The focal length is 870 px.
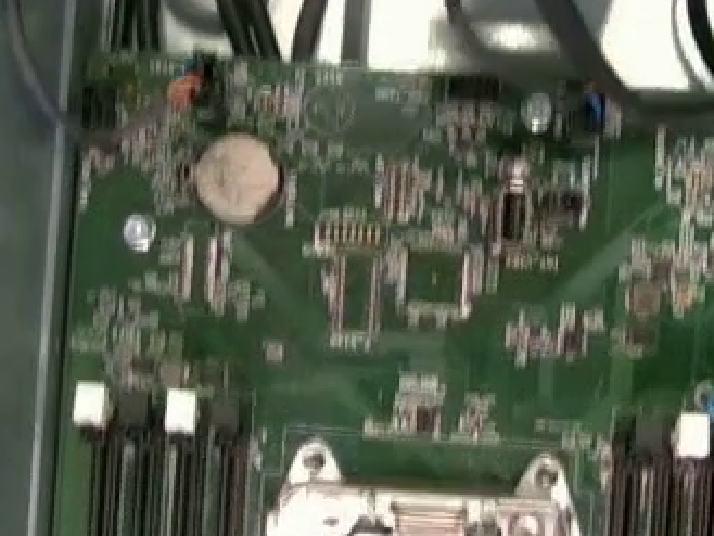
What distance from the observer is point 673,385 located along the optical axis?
0.20m

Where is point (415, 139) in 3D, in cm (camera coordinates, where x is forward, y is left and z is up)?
(20.9, -1.4, 3.1)

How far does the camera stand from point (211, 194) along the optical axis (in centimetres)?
20.5

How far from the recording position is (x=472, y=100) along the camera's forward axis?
207mm

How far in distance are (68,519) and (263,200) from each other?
0.295ft

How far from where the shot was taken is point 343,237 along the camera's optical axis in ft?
0.69

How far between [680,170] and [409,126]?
0.07 meters

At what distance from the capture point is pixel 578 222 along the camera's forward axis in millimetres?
207

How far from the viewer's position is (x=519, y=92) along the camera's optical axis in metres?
0.21

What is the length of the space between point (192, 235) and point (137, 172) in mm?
20

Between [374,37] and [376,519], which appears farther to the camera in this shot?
[374,37]

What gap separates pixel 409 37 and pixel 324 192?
4.8cm

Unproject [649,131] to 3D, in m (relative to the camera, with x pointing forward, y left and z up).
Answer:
(0.207, -0.071, 0.033)

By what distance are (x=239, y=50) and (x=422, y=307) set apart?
0.262 feet

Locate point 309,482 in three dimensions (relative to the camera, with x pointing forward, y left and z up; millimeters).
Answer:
(206, 11, -51)

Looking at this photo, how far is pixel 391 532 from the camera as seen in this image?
201mm

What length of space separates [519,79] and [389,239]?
0.05 m

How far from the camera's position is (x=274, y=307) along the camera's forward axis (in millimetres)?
209

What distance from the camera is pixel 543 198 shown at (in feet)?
0.67

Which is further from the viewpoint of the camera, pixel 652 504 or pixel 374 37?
pixel 374 37
